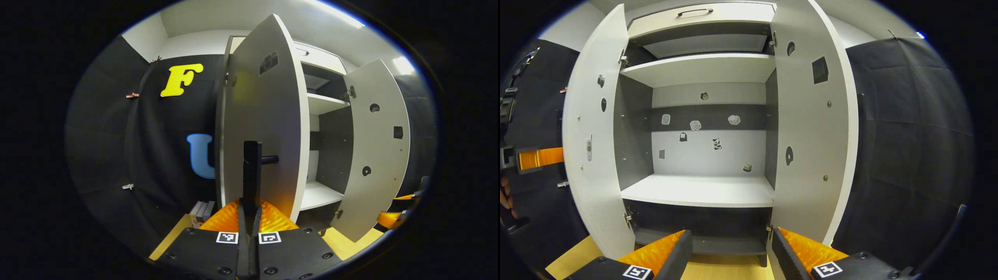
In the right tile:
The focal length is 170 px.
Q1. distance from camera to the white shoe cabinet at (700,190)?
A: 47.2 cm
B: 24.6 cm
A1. A: 47.2 cm

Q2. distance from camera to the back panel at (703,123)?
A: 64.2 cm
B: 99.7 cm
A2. A: 64.2 cm

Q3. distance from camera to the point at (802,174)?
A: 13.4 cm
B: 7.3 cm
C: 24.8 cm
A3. C: 24.8 cm

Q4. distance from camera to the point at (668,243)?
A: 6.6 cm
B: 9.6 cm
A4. B: 9.6 cm

